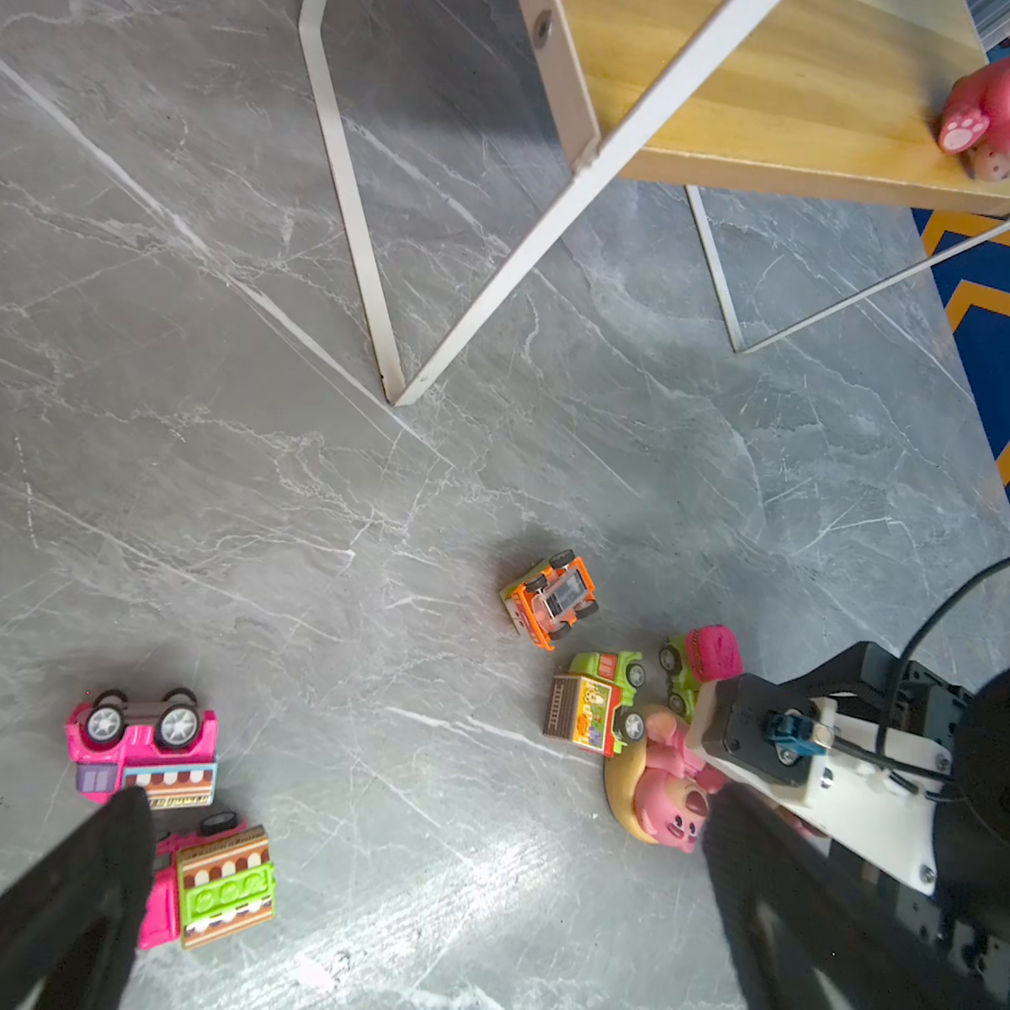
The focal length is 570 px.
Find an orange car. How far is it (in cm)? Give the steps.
Pixel: (548, 598)
Edges: (531, 570), (572, 625)
Span in the image = sqrt((572 - 531)^2 + (625 - 570)^2) = 69 px
Physical span: about 3.3 cm
Distance from the camera = focal length * physical span / span in the image = 570 * 3.3 / 69 = 27.3 cm
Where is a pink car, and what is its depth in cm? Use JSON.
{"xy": [144, 745], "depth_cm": 19.0}
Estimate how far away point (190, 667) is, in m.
0.224
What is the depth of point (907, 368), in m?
0.522
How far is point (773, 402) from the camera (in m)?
0.422
